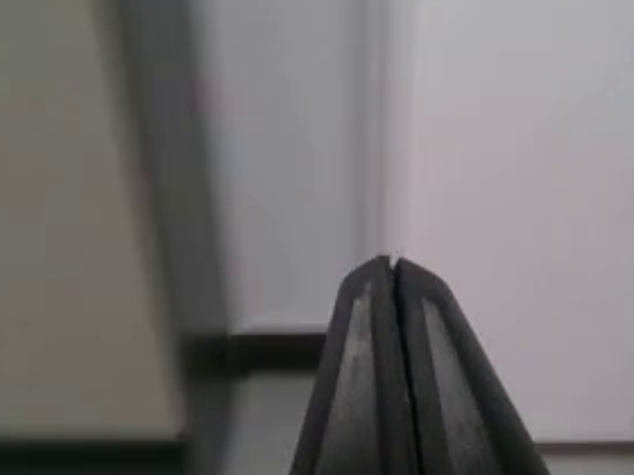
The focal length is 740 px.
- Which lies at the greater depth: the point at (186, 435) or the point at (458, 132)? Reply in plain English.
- The point at (186, 435) is further away.
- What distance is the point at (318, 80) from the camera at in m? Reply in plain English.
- The point at (318, 80) sits about 0.710 meters away.
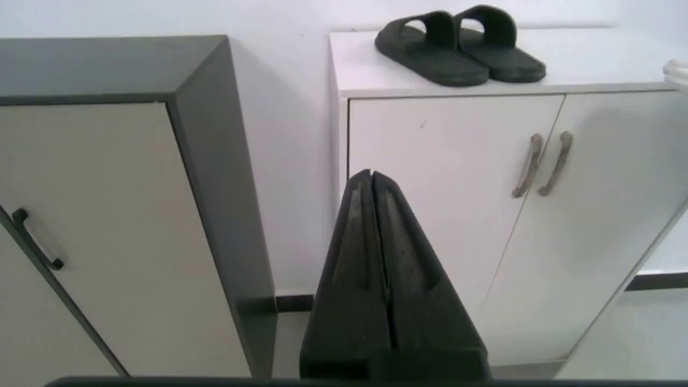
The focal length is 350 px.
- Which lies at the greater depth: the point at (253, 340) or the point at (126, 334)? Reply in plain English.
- The point at (253, 340) is further away.
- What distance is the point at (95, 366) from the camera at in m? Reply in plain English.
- The point at (95, 366) sits about 0.550 meters away.
